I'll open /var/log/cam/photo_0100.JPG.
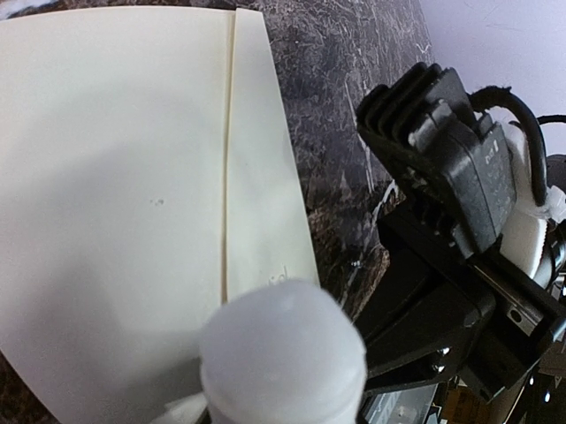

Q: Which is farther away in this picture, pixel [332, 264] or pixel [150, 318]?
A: pixel [332, 264]
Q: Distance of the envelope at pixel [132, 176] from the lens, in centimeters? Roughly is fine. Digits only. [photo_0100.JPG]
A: 7
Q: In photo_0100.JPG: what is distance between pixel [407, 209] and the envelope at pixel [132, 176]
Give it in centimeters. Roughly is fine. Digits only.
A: 12
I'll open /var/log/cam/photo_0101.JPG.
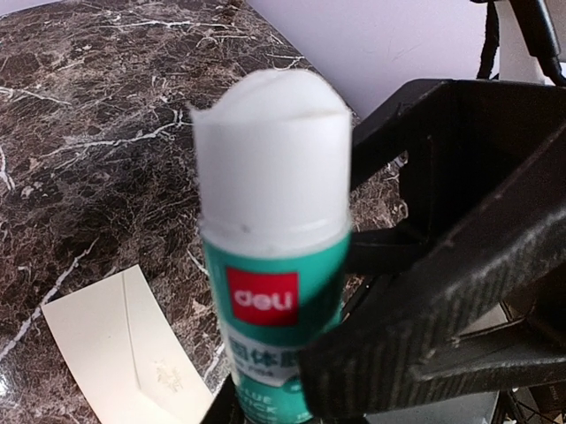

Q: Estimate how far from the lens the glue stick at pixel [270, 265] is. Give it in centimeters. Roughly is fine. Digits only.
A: 4
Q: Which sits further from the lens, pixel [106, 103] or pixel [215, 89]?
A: pixel [215, 89]
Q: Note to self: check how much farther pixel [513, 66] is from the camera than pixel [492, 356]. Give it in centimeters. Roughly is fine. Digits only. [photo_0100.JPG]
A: 34
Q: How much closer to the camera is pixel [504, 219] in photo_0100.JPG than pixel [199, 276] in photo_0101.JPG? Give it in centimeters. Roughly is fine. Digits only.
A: 24
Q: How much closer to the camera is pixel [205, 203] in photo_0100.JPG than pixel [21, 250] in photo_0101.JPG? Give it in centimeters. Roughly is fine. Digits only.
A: 14
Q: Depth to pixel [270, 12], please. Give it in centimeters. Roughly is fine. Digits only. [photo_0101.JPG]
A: 71
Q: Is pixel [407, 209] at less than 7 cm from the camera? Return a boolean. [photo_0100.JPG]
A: False
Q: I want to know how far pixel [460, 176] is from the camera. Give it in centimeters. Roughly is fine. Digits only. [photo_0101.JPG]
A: 9
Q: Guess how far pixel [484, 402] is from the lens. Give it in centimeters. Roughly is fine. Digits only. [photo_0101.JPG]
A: 45
